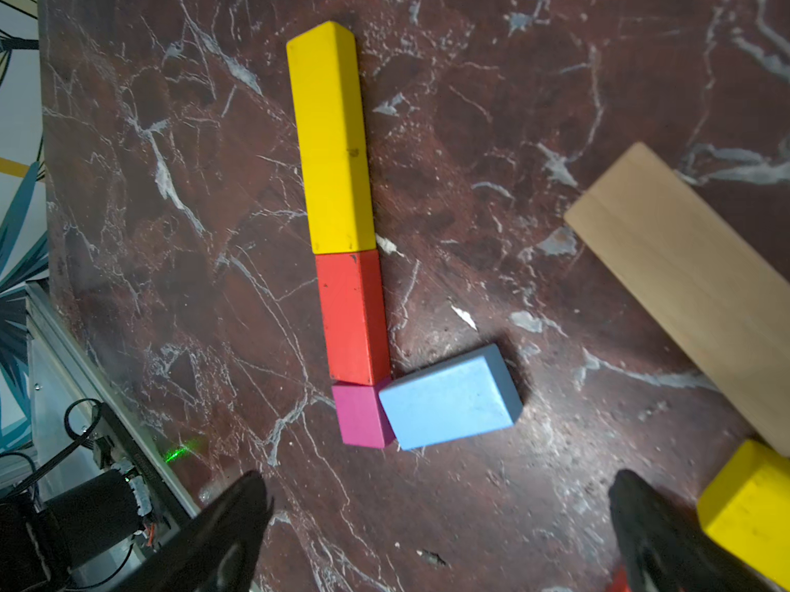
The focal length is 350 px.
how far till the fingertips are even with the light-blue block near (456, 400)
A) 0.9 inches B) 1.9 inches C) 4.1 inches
B
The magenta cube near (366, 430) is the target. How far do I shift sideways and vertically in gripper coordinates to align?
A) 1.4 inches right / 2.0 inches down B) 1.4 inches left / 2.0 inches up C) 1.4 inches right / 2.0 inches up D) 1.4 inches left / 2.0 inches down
D
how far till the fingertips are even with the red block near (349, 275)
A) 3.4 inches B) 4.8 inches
A
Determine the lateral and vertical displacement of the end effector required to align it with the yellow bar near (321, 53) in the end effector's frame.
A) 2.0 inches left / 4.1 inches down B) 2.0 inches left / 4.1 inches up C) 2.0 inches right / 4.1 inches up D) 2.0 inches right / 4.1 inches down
B
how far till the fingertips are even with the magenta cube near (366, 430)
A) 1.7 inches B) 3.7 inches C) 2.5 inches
C
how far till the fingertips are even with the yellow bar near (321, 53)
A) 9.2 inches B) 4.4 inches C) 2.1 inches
B
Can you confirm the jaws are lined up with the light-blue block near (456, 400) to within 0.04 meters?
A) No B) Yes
B
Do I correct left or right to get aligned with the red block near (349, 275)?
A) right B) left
B
